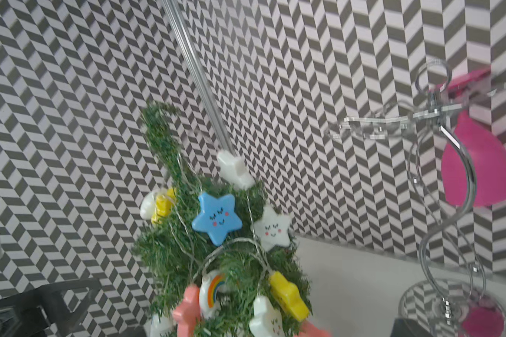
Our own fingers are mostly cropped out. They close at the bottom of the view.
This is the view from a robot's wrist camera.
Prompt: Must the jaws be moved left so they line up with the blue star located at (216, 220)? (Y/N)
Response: Y

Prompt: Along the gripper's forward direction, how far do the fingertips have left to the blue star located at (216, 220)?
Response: Still 7.6 inches.

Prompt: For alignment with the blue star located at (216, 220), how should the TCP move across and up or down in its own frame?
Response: The gripper should go 1.2 inches to the left and 3.1 inches down.

